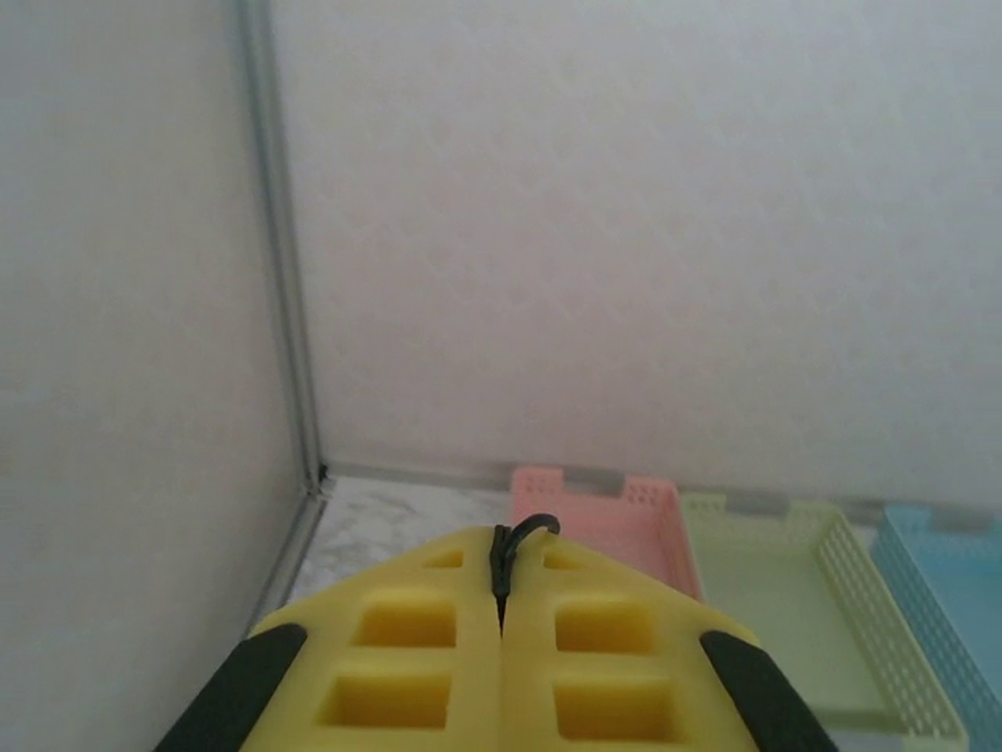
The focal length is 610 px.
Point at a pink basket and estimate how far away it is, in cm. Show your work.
Pixel: (637, 528)
Opposite edges: (517, 469), (688, 543)
Span in the image = sqrt((688 - 517)^2 + (543 - 469)^2) = 186 px
Physical span: about 22.5 cm
Distance = focal length * physical span / span in the image = 610 * 22.5 / 186 = 73.8 cm
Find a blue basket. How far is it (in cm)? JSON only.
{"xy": [927, 586], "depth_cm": 67.9}
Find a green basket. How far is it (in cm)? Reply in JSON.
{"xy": [780, 564], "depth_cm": 78.4}
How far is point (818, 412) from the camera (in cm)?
78.8
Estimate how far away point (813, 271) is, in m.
0.675
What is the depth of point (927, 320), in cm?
69.9
